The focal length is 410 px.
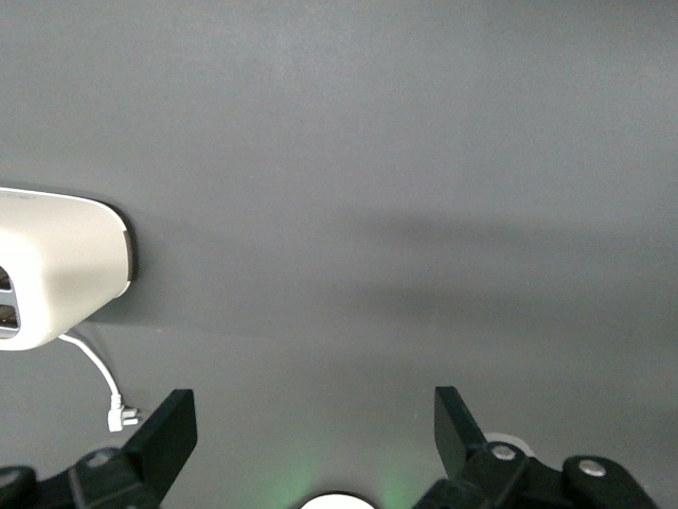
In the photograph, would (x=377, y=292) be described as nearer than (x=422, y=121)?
No

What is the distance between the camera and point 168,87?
0.470 m

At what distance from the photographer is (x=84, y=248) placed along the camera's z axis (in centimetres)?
44.3

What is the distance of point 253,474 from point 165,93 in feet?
1.890

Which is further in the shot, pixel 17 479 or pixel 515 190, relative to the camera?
pixel 515 190

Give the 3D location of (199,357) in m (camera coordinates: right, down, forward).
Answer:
(-0.206, 0.143, 0.593)

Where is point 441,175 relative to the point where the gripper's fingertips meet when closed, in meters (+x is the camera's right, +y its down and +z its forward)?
(0.127, -0.161, 0.319)

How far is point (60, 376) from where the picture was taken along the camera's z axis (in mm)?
621

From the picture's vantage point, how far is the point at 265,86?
464 mm

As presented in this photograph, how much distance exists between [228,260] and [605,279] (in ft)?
1.580

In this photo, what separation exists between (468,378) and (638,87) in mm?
402

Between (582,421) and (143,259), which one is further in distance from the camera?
(582,421)

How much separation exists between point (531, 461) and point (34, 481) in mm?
128

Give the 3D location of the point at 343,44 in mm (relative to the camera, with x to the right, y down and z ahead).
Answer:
(2, -233, 444)

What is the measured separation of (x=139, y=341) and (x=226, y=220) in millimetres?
235

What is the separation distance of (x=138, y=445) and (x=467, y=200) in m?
0.446

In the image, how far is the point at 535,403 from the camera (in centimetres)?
58.0

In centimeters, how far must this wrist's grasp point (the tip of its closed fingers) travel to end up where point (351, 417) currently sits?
47.8

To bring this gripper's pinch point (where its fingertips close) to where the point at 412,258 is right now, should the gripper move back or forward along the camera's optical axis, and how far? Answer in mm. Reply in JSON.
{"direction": "forward", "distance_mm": 356}

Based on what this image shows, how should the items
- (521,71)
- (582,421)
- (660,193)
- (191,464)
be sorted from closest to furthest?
(521,71)
(660,193)
(582,421)
(191,464)

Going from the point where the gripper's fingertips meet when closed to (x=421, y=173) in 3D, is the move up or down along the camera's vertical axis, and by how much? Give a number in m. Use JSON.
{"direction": "up", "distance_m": 0.163}

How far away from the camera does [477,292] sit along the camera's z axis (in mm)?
529

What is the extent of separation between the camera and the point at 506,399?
1.906ft

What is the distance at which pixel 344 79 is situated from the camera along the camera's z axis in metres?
0.455

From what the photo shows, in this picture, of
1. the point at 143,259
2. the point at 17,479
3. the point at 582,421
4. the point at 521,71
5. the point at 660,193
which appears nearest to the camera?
the point at 17,479

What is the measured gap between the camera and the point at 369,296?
0.542 metres

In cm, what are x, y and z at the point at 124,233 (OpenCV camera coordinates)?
(-27.5, -3.2, 51.6)
